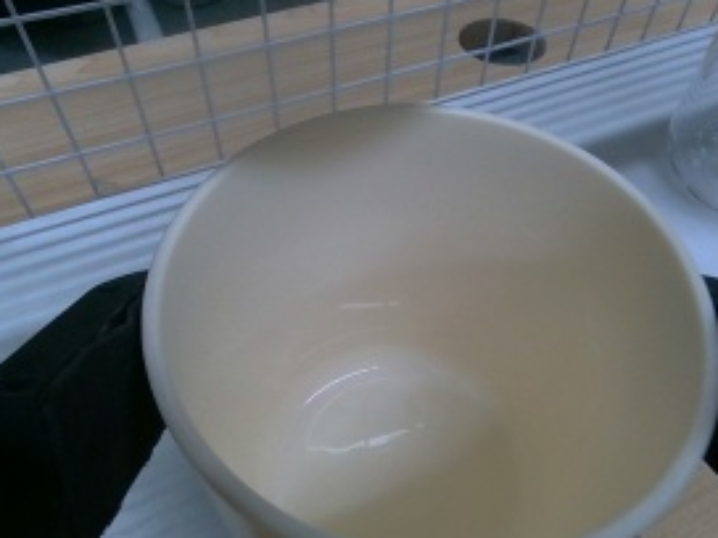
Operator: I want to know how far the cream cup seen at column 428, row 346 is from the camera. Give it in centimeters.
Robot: About 13.7 centimeters
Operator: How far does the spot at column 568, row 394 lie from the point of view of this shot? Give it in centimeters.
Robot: About 10.4 centimeters
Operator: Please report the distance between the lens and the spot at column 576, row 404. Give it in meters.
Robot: About 0.101 meters
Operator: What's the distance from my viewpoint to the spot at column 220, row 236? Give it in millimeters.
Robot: About 93 millimeters
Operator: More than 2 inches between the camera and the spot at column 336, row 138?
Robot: Yes
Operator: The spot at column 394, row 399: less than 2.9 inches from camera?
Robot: No
